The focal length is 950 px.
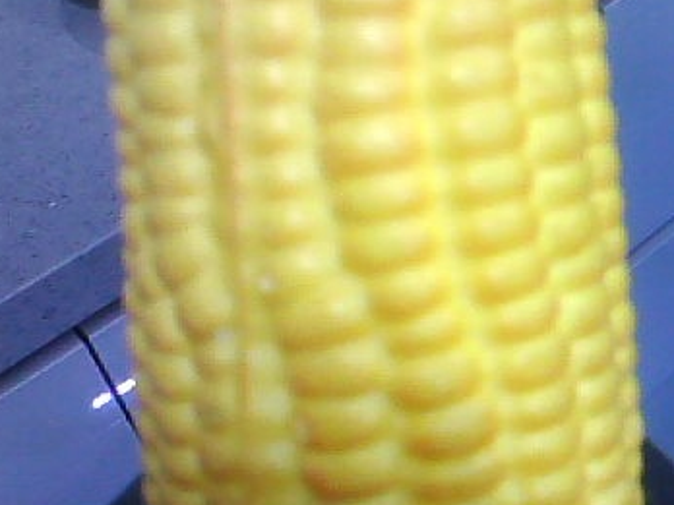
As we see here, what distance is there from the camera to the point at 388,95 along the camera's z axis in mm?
75

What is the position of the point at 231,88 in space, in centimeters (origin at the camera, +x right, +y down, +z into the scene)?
(-0.8, -1.3, 7.7)

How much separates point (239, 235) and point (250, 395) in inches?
0.54

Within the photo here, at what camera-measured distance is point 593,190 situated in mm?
85

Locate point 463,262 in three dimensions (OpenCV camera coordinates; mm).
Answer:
(11, 1, 78)

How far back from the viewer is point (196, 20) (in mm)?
77

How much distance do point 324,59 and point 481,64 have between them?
0.043 ft

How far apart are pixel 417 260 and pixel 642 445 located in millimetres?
36

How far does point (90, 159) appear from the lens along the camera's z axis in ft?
1.855

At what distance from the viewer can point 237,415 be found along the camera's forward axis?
8.1 cm

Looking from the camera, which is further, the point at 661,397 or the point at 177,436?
the point at 661,397

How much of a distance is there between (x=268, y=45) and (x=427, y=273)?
0.88 inches

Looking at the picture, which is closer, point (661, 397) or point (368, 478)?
point (368, 478)

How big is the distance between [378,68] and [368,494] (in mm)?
35

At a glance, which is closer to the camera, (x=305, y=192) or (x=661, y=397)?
(x=305, y=192)

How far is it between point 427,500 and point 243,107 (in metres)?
0.036

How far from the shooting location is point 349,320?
3.06 inches

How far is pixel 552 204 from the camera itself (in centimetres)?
8.1

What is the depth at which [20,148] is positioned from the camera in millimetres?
580

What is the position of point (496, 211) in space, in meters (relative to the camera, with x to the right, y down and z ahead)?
(0.013, -0.003, 0.079)

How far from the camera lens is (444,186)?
7.7cm
